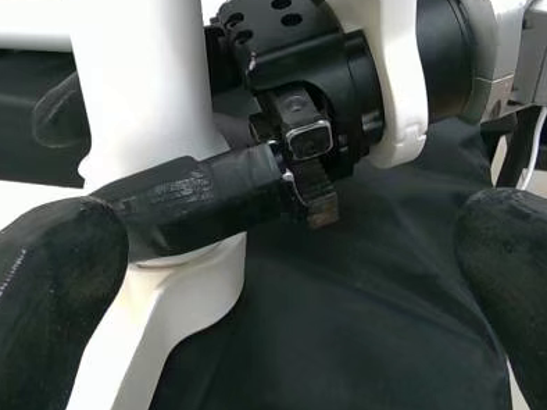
**Question:** I need to know if the spot at (313, 157) is closer than 60 millimetres to the camera. Reply YES or NO.
**Answer:** NO.

**Question:** Looking at this photo, what's the depth of the spot at (228, 170)?
**Answer:** 134 millimetres.

**Question:** Work out how far the spot at (251, 314) is from the camera's viewpoint.
**Answer:** 207 millimetres.

**Question:** Estimate the true distance between the spot at (476, 374) and the spot at (146, 135).
**Answer:** 132 millimetres.

**Question:** How much distance separates the camera from the spot at (161, 292)?
**Answer:** 163 millimetres.

**Question:** i need the depth for the spot at (410, 305)
**Answer:** 209 millimetres.

**Question:** How far into the scene is the spot at (476, 374), counting from the camera?
**Answer:** 190 millimetres.

**Question:** From this vantage point, how far off is the spot at (146, 135)?
**Answer:** 143 millimetres.

